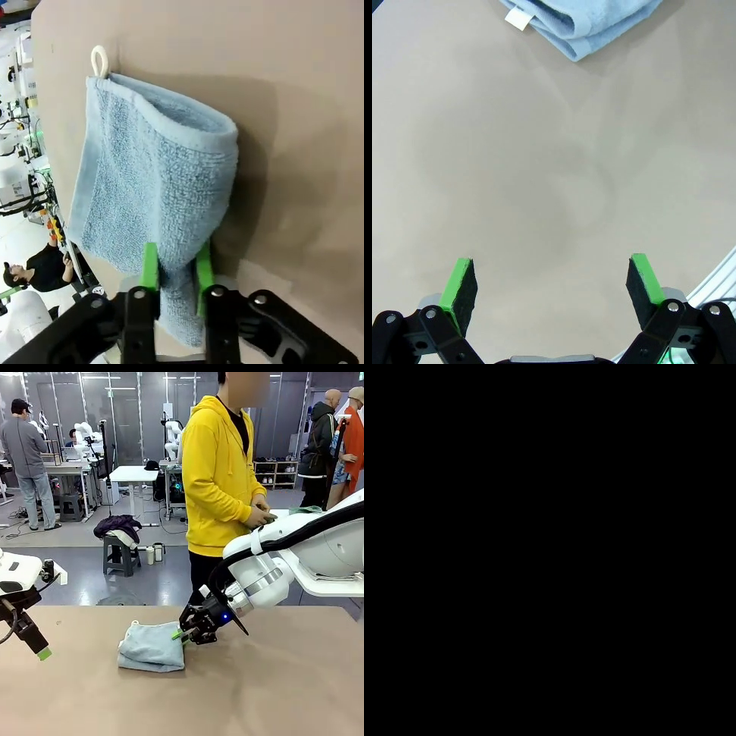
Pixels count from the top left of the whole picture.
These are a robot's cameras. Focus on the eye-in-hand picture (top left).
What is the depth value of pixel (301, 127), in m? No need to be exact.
0.10 metres.

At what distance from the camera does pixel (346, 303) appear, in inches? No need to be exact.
4 inches.

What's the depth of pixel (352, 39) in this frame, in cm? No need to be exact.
7 centimetres.

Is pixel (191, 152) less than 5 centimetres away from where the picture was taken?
No.

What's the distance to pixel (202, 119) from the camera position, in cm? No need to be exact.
13 centimetres.

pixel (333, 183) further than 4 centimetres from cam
Yes.

